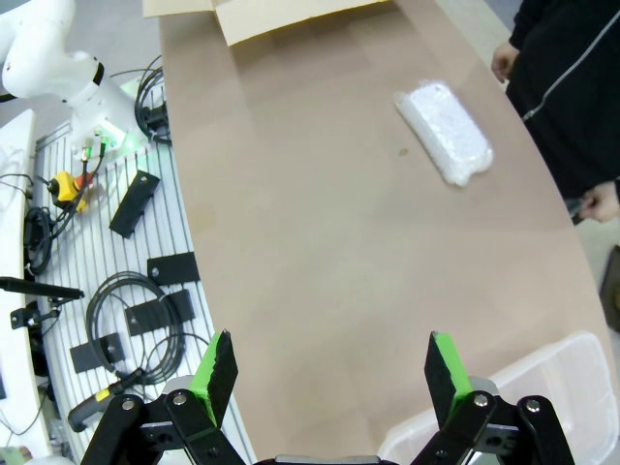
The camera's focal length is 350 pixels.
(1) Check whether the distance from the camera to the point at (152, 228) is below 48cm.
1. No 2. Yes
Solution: 1. No
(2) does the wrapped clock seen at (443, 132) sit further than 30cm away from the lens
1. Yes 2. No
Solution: 1. Yes
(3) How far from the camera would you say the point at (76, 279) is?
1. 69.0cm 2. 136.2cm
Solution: 1. 69.0cm
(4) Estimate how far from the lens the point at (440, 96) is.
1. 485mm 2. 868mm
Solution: 1. 485mm
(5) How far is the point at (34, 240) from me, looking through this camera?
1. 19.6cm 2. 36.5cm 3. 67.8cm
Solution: 3. 67.8cm
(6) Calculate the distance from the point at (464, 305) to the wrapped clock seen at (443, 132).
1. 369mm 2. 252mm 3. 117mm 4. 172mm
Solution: 2. 252mm
